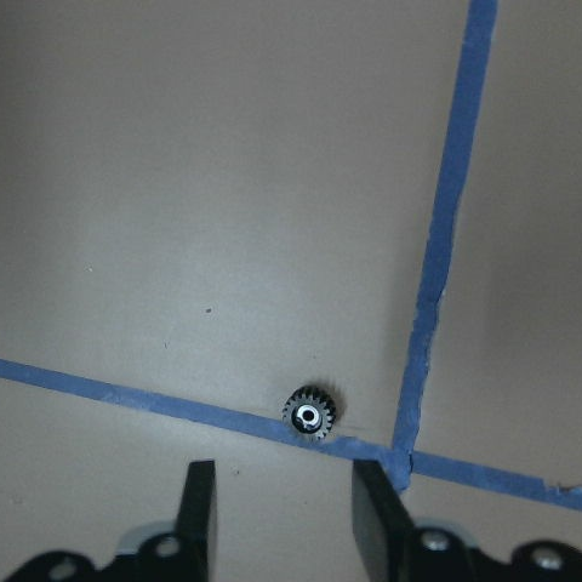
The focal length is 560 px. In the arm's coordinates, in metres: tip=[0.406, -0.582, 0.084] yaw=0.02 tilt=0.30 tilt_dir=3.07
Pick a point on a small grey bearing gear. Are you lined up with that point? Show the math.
Small grey bearing gear: pixel (309, 409)
Spot straight below the gripper: (327, 411)
Gap right in the image ~ -0.008 m
Gap up in the image ~ 0.001 m
Image right, in the arm's axes = (cos(yaw), sin(yaw)) = (cos(0.02), sin(0.02)) = (1.000, 0.020)
Image up, in the arm's axes = (-sin(yaw), cos(yaw)) = (-0.020, 1.000)
Move = gap right * image right + gap up * image up = -0.008 * (1.000, 0.020) + 0.001 * (-0.020, 1.000) = (-0.008, 0.001) m
New position = tip + move = (0.406, -0.582) + (-0.008, 0.001) = (0.398, -0.581) m
Distance to move = sqrt((-0.008)**2 + 0.001**2) = 0.008 m
Lined up (within 0.02 m)? 0.008 < 0.02, so yes
